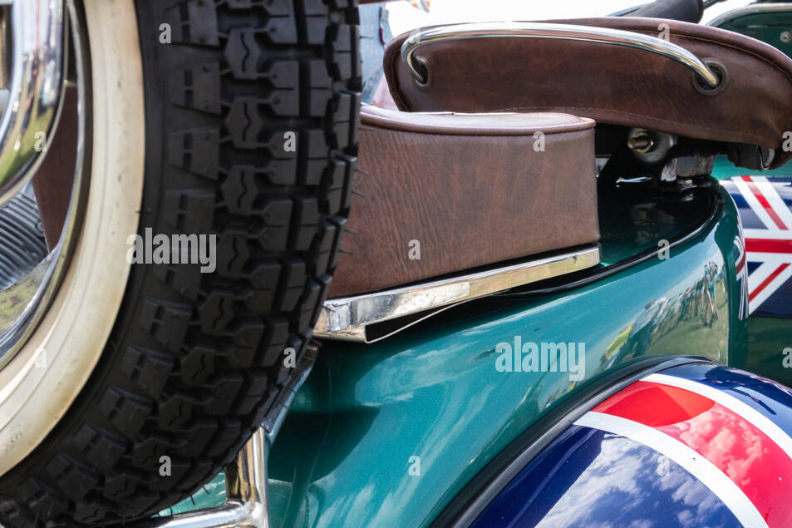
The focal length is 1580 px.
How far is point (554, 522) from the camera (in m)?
0.965
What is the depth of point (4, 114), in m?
0.806
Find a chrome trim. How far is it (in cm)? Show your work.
Position in the image: (553, 32)
Endpoints: (409, 37), (720, 78)
Span in the image = sqrt((720 - 409)^2 + (78 - 37)^2) = 314 px
Real span ≈ 24.7 cm
Distance from the camera = focal length * real span / span in the image = 1580 * 24.7 / 314 = 124.3 cm
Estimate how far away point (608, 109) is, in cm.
127.7
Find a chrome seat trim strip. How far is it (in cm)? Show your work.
Position in the image: (440, 293)
Endpoints: (317, 326), (600, 254)
Span in the image = sqrt((600 - 317)^2 + (326 - 254)^2) = 292 px
Real span ≈ 18.0 cm
Distance from the camera = focal length * real span / span in the image = 1580 * 18.0 / 292 = 97.4 cm
